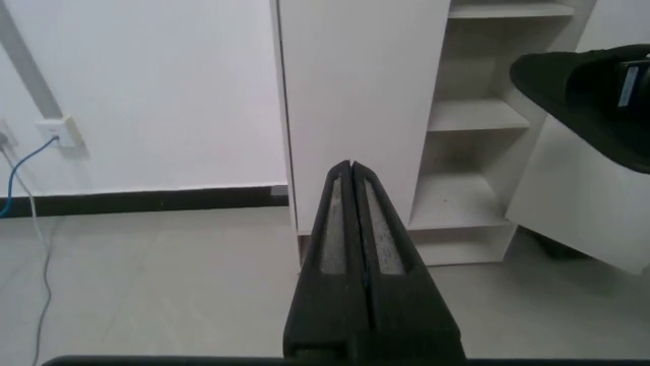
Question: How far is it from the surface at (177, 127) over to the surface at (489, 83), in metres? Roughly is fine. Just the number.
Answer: 0.73

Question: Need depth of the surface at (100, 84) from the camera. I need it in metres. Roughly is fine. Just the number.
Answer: 0.72

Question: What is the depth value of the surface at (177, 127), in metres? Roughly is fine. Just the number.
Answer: 0.78

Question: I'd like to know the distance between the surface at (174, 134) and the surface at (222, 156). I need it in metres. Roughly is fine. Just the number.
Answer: 0.12

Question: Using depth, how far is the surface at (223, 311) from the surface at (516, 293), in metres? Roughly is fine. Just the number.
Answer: 0.63

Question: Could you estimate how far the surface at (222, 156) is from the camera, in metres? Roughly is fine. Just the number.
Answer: 0.83

